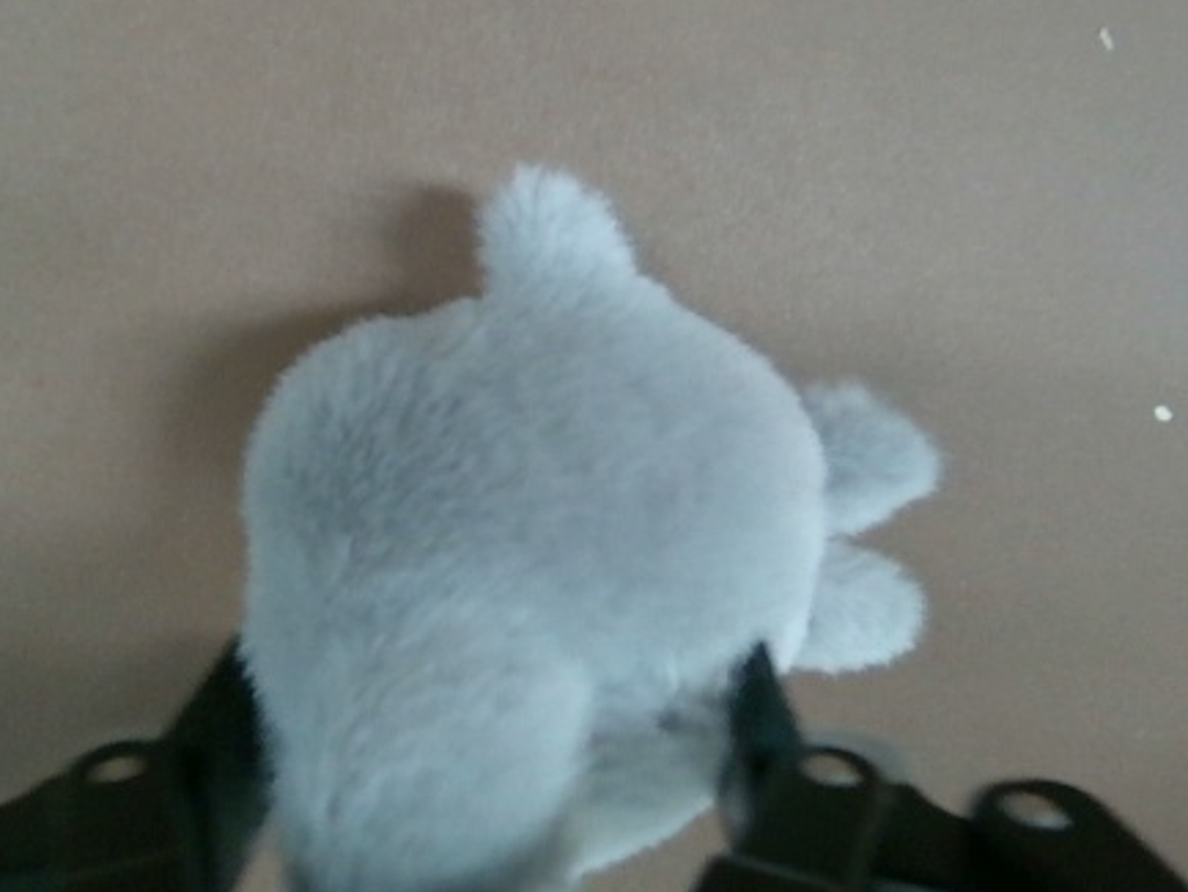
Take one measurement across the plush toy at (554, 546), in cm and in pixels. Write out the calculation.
Real size ≈ 8.5 cm
Edges: (273, 792), (767, 361)
Size in pixels = √((767 - 273)² + (792 - 361)²) = 656 px
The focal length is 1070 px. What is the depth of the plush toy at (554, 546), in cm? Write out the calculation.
Distance = focal length · real size / size in pixels = 1070 · 8.5 / 656 = 13.9 cm
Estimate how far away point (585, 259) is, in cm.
16.4
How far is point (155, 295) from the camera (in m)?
0.163
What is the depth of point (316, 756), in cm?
11.7
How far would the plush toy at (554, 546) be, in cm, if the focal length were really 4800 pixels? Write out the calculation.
Distance = focal length · real size / size in pixels = 4800 · 8.5 / 656 = 62.2 cm
